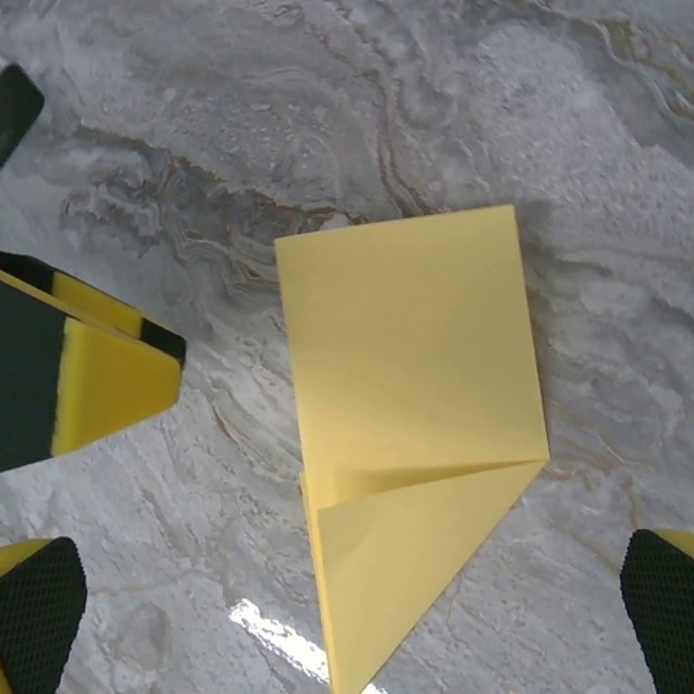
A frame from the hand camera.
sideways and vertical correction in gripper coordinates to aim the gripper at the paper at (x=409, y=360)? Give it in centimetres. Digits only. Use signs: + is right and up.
2.4, -2.7

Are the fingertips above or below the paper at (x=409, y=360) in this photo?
below

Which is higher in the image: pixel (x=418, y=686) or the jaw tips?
the jaw tips

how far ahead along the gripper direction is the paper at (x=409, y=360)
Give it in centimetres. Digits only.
12.8

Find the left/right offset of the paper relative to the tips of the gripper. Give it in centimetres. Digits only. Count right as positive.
2.4

